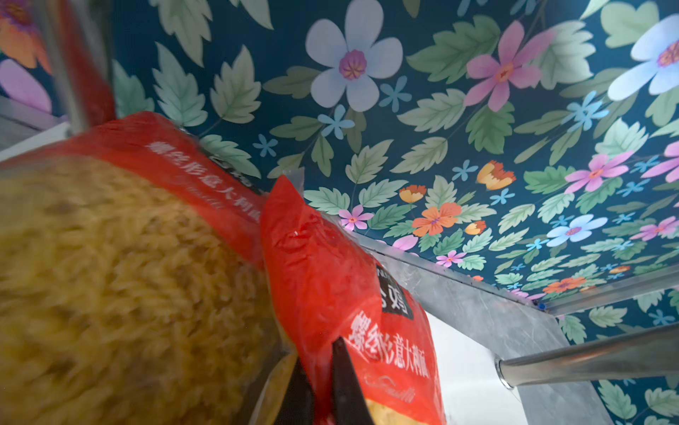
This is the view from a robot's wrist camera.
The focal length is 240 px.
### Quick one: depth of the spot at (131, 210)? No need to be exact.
11 centimeters

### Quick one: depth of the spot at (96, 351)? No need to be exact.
9 centimeters

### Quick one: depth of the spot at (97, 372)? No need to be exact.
8 centimeters

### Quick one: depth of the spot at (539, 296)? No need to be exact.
65 centimeters

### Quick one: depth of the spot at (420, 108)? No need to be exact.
25 centimeters

